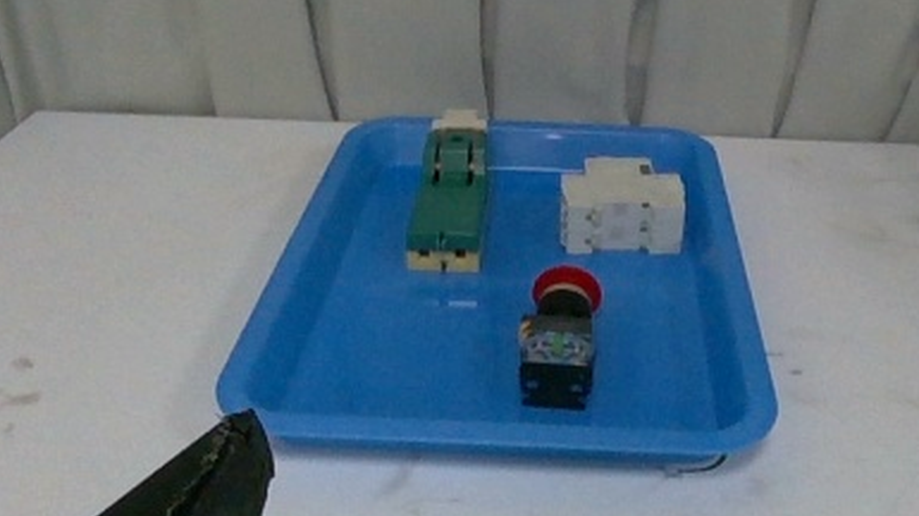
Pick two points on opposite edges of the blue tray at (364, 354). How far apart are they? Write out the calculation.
Actual span: about 26.2 cm
Edge pixels: (273, 272), (752, 304)
Span in the image = sqrt((752 - 273)^2 + (304 - 272)^2) = 480 px
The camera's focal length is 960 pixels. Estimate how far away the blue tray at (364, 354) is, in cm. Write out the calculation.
Depth = focal length * actual span / span in the image = 960 * 26.2 / 480 = 52.4 cm
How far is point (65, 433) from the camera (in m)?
0.460
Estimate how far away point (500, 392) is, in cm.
49.4
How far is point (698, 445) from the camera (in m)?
0.430
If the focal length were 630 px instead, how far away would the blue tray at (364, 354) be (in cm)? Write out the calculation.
Depth = focal length * actual span / span in the image = 630 * 26.2 / 480 = 34.4 cm
